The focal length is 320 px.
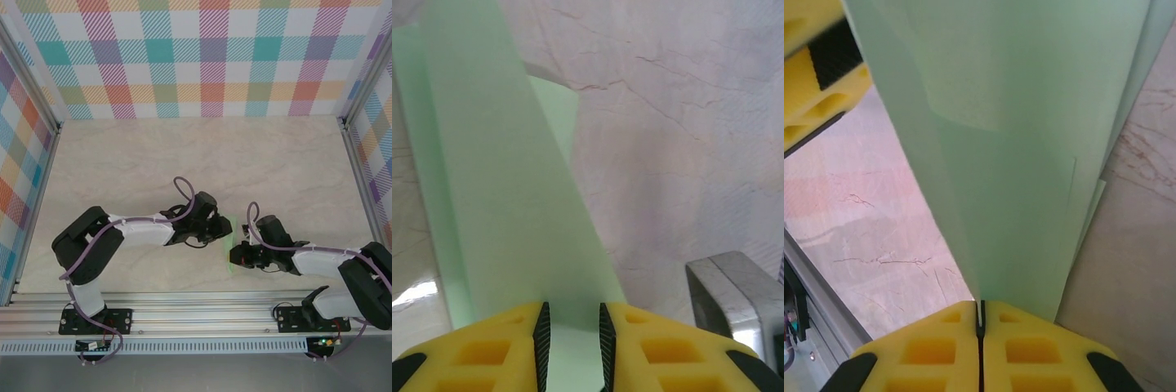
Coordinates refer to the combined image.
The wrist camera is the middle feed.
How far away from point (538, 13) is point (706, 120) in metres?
0.147

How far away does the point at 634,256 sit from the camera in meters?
0.188

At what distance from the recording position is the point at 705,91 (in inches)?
8.39

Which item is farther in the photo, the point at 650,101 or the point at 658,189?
the point at 658,189

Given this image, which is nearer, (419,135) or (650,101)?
(419,135)

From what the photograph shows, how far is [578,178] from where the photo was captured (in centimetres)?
14.3

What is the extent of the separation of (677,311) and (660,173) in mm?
118

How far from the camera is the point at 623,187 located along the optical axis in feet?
0.551

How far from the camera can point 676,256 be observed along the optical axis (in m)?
0.228

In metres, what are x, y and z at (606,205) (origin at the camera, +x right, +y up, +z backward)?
(0.009, -0.005, -0.161)

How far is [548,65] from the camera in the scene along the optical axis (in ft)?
0.395

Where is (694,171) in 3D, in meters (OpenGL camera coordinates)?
(0.073, 0.017, -0.223)

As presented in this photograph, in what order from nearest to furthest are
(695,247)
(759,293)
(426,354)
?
(426,354) < (759,293) < (695,247)

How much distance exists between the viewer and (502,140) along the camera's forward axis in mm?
92

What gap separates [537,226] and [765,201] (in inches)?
13.30

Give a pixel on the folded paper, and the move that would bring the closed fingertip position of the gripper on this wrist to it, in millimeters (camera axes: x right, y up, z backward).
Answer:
(503, 196), offset (-21, 35, 0)

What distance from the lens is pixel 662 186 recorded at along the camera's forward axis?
197mm

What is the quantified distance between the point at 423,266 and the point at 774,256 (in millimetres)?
461
